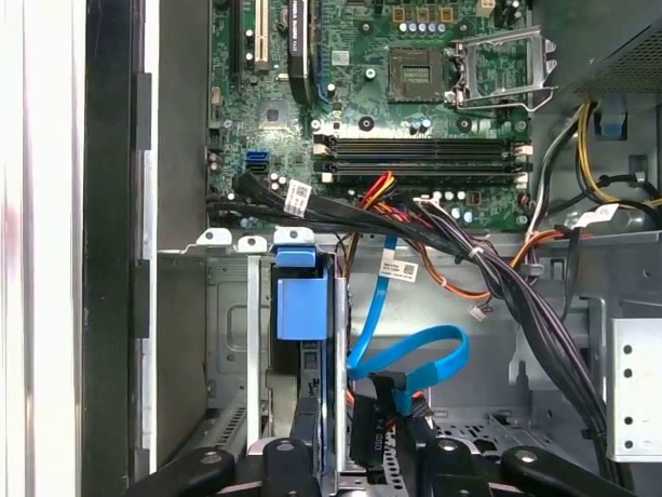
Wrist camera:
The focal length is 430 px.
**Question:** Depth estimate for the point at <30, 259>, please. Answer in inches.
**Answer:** The camera is 13.6 inches from the point at <30, 259>.

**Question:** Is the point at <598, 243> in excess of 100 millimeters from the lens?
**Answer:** Yes.

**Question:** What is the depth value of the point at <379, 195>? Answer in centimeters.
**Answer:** 26.2 centimeters from the camera.

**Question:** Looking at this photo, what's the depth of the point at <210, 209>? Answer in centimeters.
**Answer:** About 30.1 centimeters.

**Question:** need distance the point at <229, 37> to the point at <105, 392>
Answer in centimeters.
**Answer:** About 27.1 centimeters, straight-line.

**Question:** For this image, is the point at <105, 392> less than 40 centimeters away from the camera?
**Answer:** Yes.

